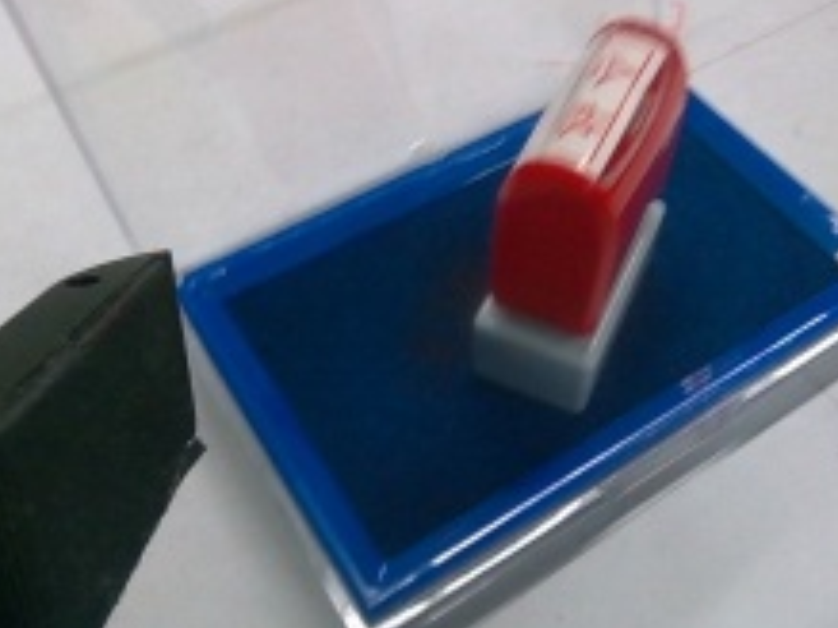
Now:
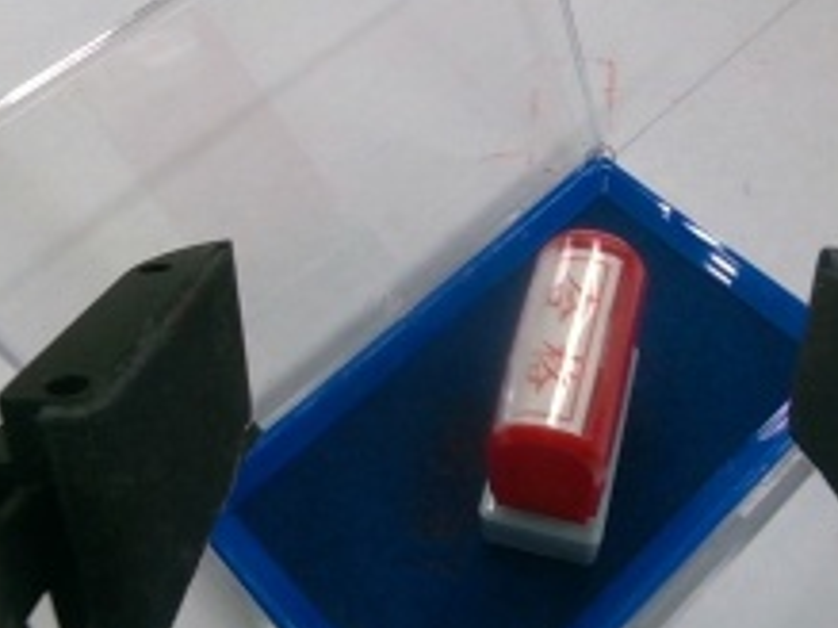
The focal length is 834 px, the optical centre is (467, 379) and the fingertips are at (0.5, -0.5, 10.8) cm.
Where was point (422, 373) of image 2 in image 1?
[440, 218]
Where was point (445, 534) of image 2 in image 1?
[434, 362]
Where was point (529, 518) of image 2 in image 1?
[524, 327]
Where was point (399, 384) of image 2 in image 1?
[415, 222]
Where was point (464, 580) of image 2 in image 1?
[445, 405]
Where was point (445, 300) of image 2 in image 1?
[475, 161]
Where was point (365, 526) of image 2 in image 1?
[354, 339]
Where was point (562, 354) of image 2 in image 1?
[591, 110]
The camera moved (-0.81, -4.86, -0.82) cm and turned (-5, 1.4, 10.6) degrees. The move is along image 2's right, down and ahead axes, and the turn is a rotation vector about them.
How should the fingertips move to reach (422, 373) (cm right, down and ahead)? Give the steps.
In image 1: (440, 218)
Lens distortion: small
Without the rotation = (440, 218) rotated by (5, -1.4, -10.6) degrees = (382, 151)
Disparity in y = 151 - 373 = -222 px
Pixels from centre = 151 - 379 = -228 px
Depth = (focal length * move down - pixels from centre * move ahead) / disparity = (834 * (-4.86) - (-228) * (-0.82)) / (-222) = (-4053.24 - 186.96) / (-222) = -4240.2 / (-222) = 19.1 cm
Right of the camera = (x - centre x) * depth / focal length = (422 - 467) * 19.1 / 834 = -1.0 cm
Down from the camera = (y - centre y) * depth / focal length = (373 - 379) * 19.1 / 834 = -0.1 cm
From the fingertips = (right, down, depth) - fingertips = (-1.0, -0.1, 19.1) - (0.5, -0.5, 10.8) = (-1.5, 0.4, 8.3) cm
Would closing now pinch that exact spot? no
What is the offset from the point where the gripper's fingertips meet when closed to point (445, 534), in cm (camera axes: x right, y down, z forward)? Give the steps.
In image 1: (434, 362)
Lens distortion: small
Without the rotation = (434, 362) rotated by (5, -1.4, -10.6) degrees = (404, 298)
Disparity in y = 298 - 534 = -236 px
Pixels from centre = 298 - 379 = -81 px
Depth = (focal length * move down - pixels from centre * move ahead) / disparity = (834 * (-4.86) - (-81) * (-0.82)) / (-236) = (-4053.24 - 66.42) / (-236) = -4119.66 / (-236) = 17.5 cm
Right of the camera = (x - centre x) * depth / focal length = (445 - 467) * 17.5 / 834 = -0.5 cm
Down from the camera = (y - centre y) * depth / focal length = (534 - 379) * 17.5 / 834 = 3.3 cm
From the fingertips = (right, down, depth) - fingertips = (-0.5, 3.3, 17.5) - (0.5, -0.5, 10.8) = (-1.0, 3.8, 6.7) cm
Would closing now pinch that exact spot? no
